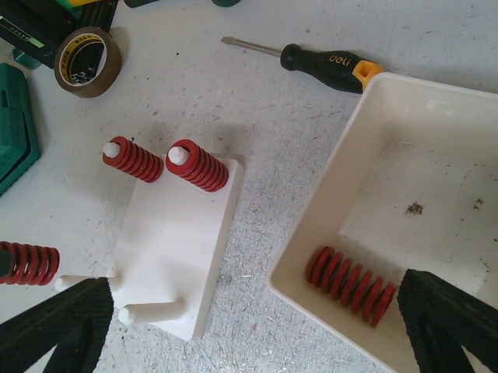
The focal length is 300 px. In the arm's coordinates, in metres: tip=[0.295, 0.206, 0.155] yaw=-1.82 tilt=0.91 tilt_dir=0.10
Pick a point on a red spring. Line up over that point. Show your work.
Red spring: at (331, 273)
Spot straight below the gripper: (322, 295)
Error right in the picture ≈ 0.005 m
Error up in the picture ≈ 0.014 m
Picture right, in the arm's axes = (cos(yaw), sin(yaw)) = (cos(-1.82), sin(-1.82)) = (-0.247, -0.969)
Picture up, in the arm's axes = (-sin(yaw), cos(yaw)) = (0.969, -0.247)
Move = error right · picture right + error up · picture up = 0.005 · (-0.247, -0.969) + 0.014 · (0.969, -0.247) = (0.012, -0.008) m
New position = tip + move = (0.295, 0.206) + (0.012, -0.008) = (0.307, 0.198) m
Distance to move = √(0.012² + (-0.008)²) = 0.014 m
Lined up before the move (within 0.02 m)? 0.014 < 0.02, so yes
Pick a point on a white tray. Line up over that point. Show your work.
White tray: at (419, 140)
Spot straight below the gripper: (322, 295)
Error right in the picture ≈ 0.074 m
Error up in the picture ≈ 0.104 m
Picture right, in the arm's axes = (cos(yaw), sin(yaw)) = (cos(-1.82), sin(-1.82)) = (-0.247, -0.969)
Picture up, in the arm's axes = (-sin(yaw), cos(yaw)) = (0.969, -0.247)
Move = error right · picture right + error up · picture up = 0.074 · (-0.247, -0.969) + 0.104 · (0.969, -0.247) = (0.082, -0.097) m
New position = tip + move = (0.295, 0.206) + (0.082, -0.097) = (0.377, 0.109) m
Distance to move = √(0.082² + (-0.097)²) = 0.127 m
Lined up before the move (within 0.02 m)? 0.127 ≥ 0.02, so no
